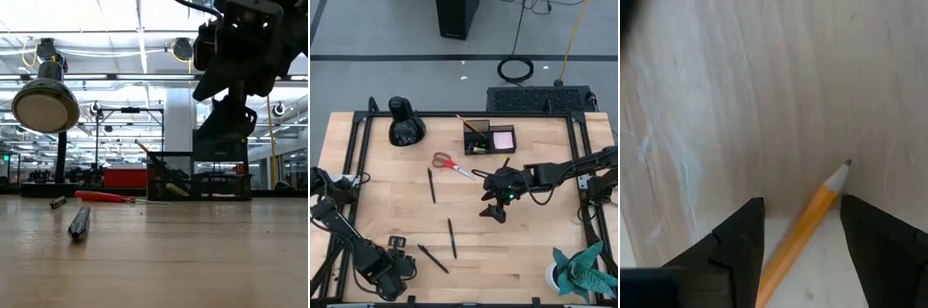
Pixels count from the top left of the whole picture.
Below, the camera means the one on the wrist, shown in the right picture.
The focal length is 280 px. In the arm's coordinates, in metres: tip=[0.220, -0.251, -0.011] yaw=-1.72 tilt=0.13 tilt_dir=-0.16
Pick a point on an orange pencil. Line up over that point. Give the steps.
Orange pencil: at (805, 220)
Where the gripper would land: (800, 204)
Error right in the image ≈ 0.000 m
Error up in the image ≈ -0.003 m
Image right, in the arm's axes = (cos(yaw), sin(yaw)) = (cos(-1.72), sin(-1.72)) = (-0.149, -0.989)
Image up, in the arm's axes = (-sin(yaw), cos(yaw)) = (0.989, -0.149)
Move = error right × image right + error up × image up = 0.000 × (-0.149, -0.989) + (-0.003) × (0.989, -0.149) = (-0.003, 0.000) m
Target = tip + move = (0.220, -0.251) + (-0.003, 0.000) = (0.217, -0.251) m
Distance to move = √((-0.003)² + 0.000²) = 0.003 m
Already lined up (within 0.02 m)? 0.003 < 0.02, so yes
